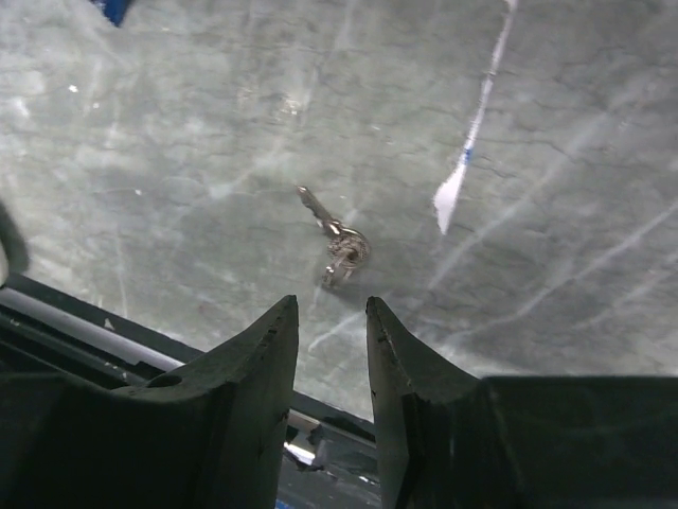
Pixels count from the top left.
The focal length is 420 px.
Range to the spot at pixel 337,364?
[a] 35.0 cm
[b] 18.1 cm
b
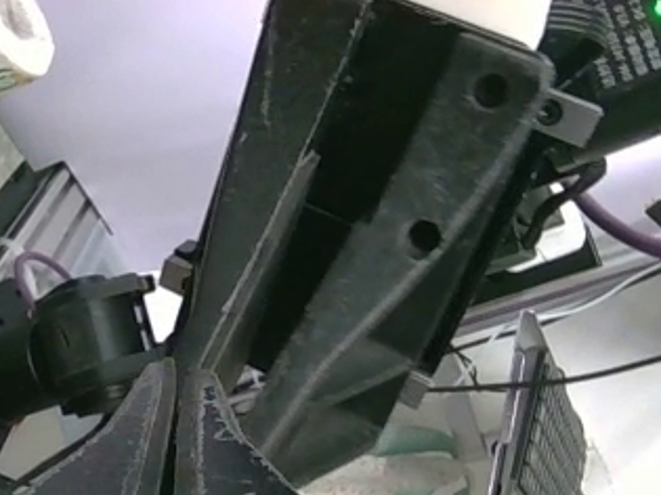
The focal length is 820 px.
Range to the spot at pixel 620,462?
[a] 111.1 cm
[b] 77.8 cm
a
